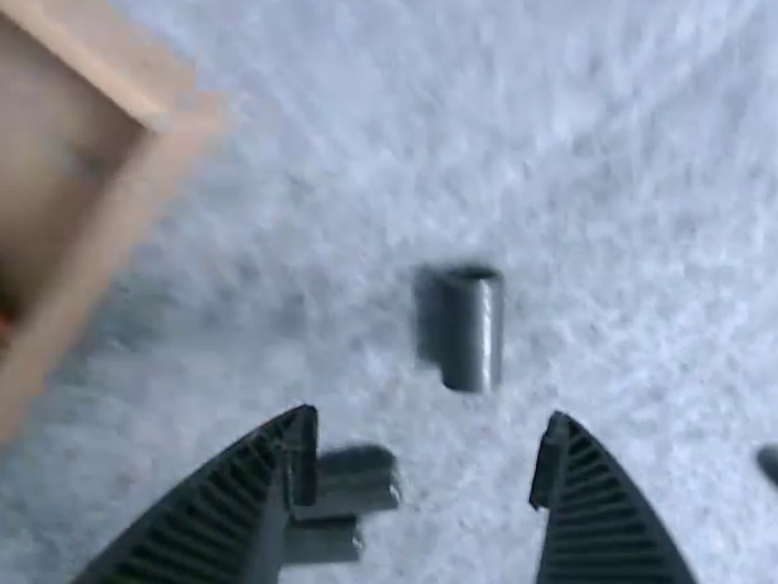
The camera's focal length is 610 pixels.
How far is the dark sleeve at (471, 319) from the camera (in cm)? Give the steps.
True span ≈ 3.7 cm
Edges: (471, 266), (471, 393)
Span in pixels = 393 − 266 = 127 px
Distance = focal length × true span / span in pixels = 610 × 3.7 / 127 = 17.8 cm
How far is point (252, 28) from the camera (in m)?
0.162
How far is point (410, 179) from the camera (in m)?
0.172
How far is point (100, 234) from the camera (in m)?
0.143
